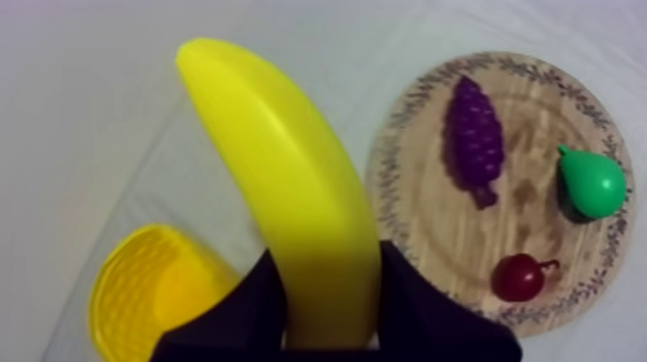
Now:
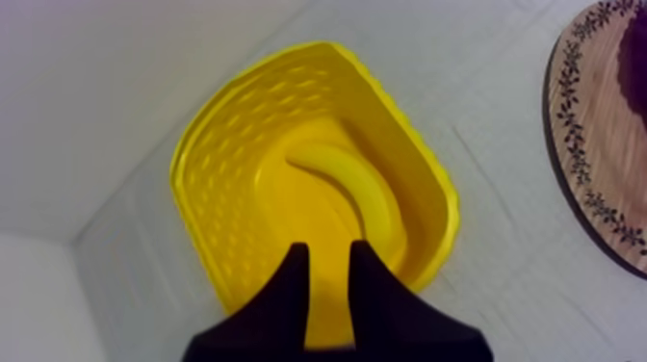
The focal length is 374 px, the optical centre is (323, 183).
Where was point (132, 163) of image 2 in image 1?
[60, 304]
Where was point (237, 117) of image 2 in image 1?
[120, 285]
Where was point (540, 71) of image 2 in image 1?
[362, 174]
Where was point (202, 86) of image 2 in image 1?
[91, 233]
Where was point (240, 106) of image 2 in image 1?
[119, 279]
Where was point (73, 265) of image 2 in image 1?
out of view
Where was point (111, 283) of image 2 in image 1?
out of view
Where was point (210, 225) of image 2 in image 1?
out of view
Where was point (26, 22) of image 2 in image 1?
out of view
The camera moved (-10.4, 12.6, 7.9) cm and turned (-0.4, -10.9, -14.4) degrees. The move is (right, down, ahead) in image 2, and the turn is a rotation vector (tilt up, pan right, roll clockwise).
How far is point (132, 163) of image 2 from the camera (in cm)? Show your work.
In image 1: (60, 304)
Lens distortion: too large to triangulate
Depth ~ 48.8 cm
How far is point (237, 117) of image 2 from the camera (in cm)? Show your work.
In image 1: (120, 285)
Lens distortion: too large to triangulate
Depth ~ 34.3 cm
